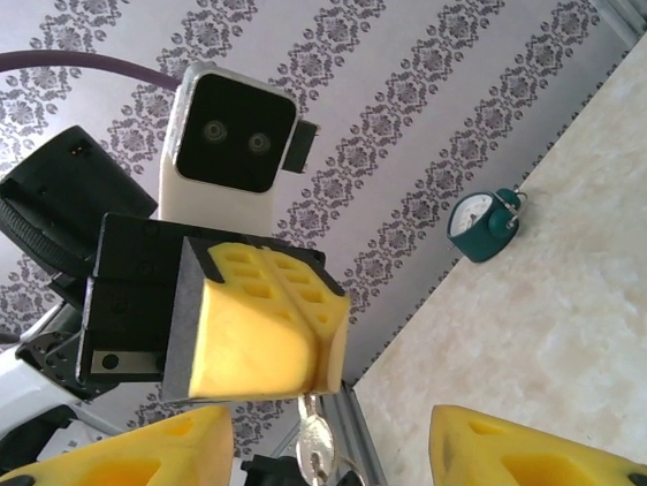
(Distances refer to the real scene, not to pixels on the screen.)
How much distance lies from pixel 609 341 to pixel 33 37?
75.2 cm

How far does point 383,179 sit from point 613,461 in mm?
656

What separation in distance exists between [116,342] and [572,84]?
0.77 m

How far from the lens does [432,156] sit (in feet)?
2.33

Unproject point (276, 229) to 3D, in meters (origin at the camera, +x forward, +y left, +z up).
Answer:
(0.701, 0.072, 0.020)

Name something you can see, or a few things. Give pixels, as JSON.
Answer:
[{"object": "key", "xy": [316, 442]}]

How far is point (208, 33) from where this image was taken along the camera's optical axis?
0.63 m

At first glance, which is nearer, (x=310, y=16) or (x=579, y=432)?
(x=579, y=432)

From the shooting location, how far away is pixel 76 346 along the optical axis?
26.8 cm

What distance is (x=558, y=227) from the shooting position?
1.727 ft

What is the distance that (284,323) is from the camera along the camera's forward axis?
0.399 ft

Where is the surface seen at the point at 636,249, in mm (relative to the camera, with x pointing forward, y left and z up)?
(414, -291, -6)

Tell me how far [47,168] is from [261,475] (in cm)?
33.9

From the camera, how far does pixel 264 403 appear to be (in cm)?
75.9

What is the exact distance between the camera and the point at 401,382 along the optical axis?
23.54 inches

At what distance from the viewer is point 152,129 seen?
0.65 metres

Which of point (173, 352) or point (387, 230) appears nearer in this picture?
point (173, 352)

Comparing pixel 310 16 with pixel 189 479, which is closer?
pixel 189 479
